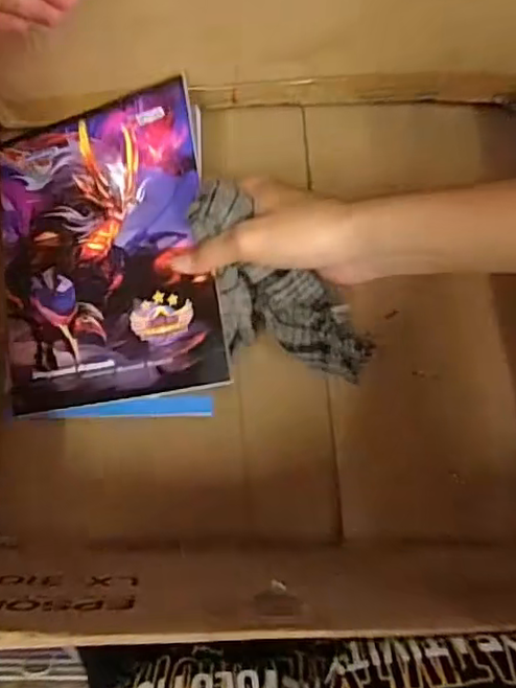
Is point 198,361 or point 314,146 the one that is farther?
point 314,146

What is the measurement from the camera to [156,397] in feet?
1.397

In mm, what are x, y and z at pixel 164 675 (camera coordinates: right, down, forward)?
(-39, 136, 274)

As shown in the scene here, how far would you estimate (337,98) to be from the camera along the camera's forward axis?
490mm

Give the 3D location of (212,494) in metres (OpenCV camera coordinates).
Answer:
(-0.034, 0.106, 0.475)

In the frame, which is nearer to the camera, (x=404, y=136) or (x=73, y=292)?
(x=73, y=292)

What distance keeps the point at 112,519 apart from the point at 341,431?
175mm

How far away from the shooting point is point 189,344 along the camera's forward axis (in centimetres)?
41.8

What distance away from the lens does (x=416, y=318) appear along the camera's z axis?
0.504m

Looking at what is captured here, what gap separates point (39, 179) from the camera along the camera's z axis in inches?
18.06

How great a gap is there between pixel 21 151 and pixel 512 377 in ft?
1.293

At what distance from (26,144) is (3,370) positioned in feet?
0.562

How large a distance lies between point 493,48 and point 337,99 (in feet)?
0.342

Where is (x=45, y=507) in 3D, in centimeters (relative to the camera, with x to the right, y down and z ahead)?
(-15.2, 11.6, 45.5)

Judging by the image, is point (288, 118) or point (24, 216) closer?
point (24, 216)

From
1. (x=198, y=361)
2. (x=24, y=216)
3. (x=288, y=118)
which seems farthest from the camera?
(x=288, y=118)

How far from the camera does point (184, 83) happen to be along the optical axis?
0.430 metres

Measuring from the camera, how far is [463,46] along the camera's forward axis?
0.458m

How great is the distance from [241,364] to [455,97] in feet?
0.822

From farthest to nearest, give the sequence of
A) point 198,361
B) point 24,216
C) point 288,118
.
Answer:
point 288,118, point 24,216, point 198,361

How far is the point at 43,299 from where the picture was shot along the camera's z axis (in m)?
0.448

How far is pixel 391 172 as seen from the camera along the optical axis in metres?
0.526

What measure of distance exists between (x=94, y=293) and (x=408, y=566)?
26.8 cm
